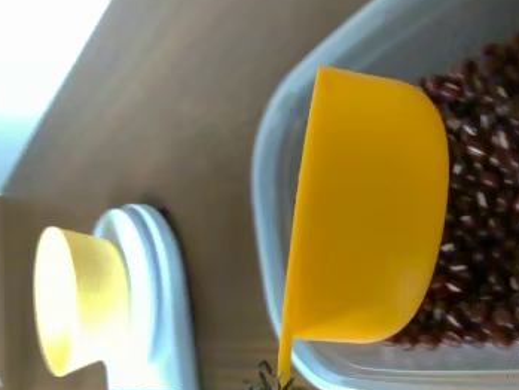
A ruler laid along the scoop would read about 6 cm.
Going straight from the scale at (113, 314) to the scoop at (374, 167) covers 32 cm.
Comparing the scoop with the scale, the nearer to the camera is the scoop.
